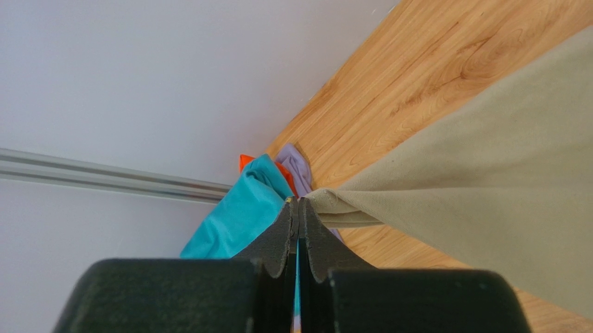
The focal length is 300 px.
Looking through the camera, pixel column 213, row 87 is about 428mm away.
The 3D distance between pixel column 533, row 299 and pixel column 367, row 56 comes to 337mm.
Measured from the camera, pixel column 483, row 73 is 304mm away.
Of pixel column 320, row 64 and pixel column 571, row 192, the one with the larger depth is pixel column 320, row 64.
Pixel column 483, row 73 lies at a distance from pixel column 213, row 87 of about 335mm.
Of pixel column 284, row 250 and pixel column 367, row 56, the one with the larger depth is pixel column 367, row 56.
